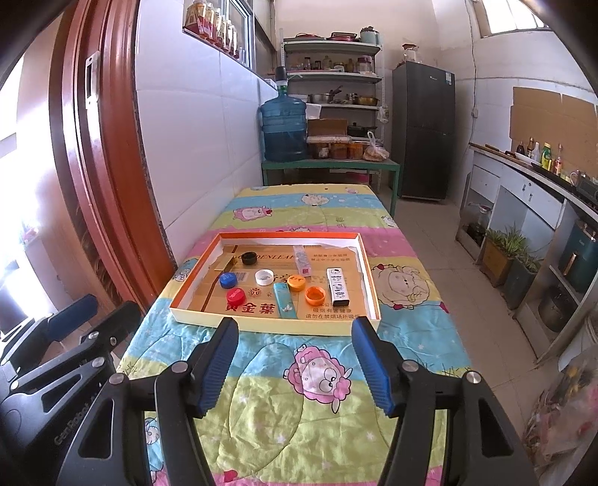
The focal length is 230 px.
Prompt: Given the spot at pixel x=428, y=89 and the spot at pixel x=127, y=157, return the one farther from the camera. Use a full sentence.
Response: Measured from the camera, the farther of the spot at pixel x=428, y=89 and the spot at pixel x=127, y=157 is the spot at pixel x=428, y=89.

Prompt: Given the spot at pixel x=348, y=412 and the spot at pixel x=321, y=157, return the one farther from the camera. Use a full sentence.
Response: Measured from the camera, the farther of the spot at pixel x=348, y=412 and the spot at pixel x=321, y=157 is the spot at pixel x=321, y=157.

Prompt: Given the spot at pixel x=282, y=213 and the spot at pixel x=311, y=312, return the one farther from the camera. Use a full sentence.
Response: Measured from the camera, the farther of the spot at pixel x=282, y=213 and the spot at pixel x=311, y=312 is the spot at pixel x=282, y=213.

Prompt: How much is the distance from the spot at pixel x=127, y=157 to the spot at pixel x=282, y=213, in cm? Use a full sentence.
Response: The estimated distance from the spot at pixel x=282, y=213 to the spot at pixel x=127, y=157 is 43.2 cm.

